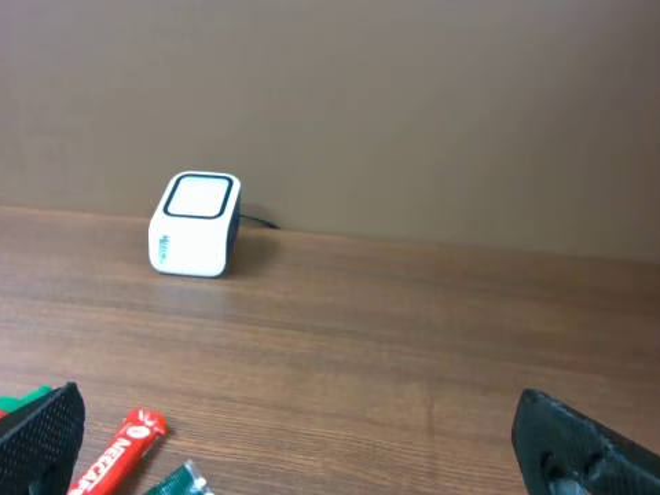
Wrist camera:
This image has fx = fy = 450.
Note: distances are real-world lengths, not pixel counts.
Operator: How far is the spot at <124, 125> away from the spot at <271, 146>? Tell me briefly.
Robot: Around 0.205 meters, point to point.
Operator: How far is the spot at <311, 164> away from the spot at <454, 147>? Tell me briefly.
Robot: Around 0.185 meters, point to point.
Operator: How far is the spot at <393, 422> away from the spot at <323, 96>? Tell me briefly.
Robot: Around 0.396 meters, point to point.
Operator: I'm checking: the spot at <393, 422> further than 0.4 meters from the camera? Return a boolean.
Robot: False
